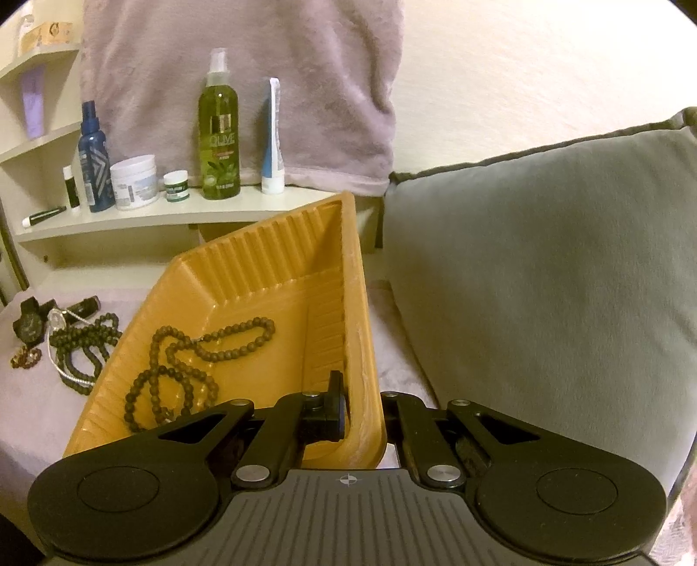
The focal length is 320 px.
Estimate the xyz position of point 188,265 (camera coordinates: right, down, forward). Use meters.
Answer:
(-0.160, -0.035, 0.289)

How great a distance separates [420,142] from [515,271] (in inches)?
11.47

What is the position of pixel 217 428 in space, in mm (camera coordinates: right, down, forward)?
(-34, 32, 72)

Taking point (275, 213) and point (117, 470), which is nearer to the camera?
point (117, 470)

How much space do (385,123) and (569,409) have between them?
35.3cm

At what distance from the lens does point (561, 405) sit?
16.6cm

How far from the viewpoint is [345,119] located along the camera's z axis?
34.1cm

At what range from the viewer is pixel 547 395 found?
6.86 inches

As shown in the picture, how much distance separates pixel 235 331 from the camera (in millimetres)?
272

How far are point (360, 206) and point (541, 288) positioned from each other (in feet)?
0.96

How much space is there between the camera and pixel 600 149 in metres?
0.15

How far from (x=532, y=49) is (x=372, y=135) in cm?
29.7

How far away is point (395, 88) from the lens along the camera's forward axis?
0.35 metres

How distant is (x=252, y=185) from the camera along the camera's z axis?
0.38 metres

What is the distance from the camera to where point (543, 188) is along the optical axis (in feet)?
0.60

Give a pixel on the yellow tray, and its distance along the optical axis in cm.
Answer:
[261,262], 29.0 cm

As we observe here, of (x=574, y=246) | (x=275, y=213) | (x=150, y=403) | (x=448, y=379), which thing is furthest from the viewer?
(x=275, y=213)

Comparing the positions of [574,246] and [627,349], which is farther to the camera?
[574,246]
